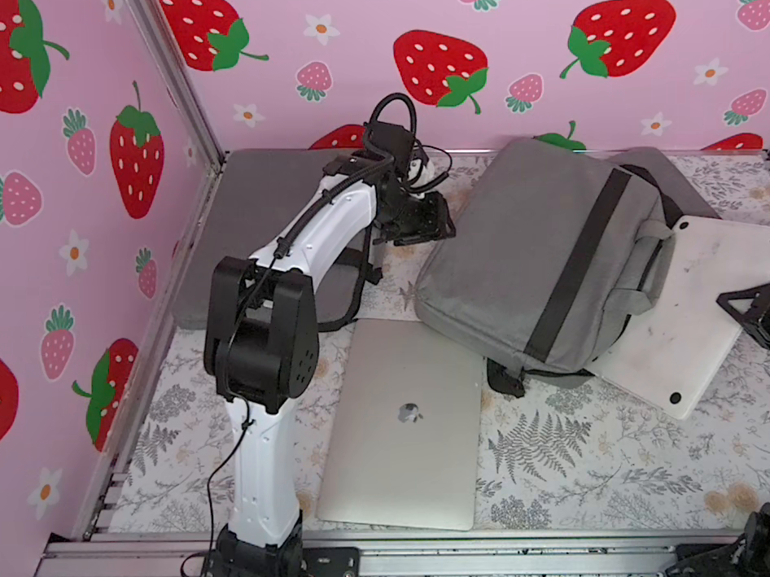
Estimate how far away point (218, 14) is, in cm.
102.7
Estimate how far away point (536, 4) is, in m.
1.022
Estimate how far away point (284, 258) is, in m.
0.574
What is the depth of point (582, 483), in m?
0.833
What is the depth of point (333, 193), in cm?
66.2
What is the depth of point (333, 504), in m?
0.831
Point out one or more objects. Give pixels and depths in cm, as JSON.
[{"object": "silver laptop", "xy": [403, 446], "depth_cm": 87.2}]
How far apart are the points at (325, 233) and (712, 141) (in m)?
0.945
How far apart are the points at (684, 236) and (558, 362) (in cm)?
29.3
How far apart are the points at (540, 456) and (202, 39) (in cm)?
90.5
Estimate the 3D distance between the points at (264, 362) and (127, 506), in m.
0.471
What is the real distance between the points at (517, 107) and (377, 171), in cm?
53.5
